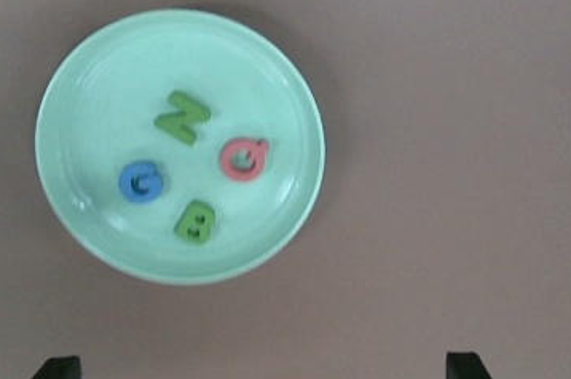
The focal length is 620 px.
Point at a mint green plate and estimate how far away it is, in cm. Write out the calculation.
Position in the image: (104, 99)
Opposite edges: (52, 83), (308, 211)
Size in pixels = √((308 − 52)² + (211 − 83)²) = 286 px
True size ≈ 19.6 cm
Distance = focal length × true size / size in pixels = 620 × 19.6 / 286 = 42.5 cm
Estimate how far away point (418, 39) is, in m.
0.44
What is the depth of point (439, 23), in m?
0.44
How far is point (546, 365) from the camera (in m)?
0.53
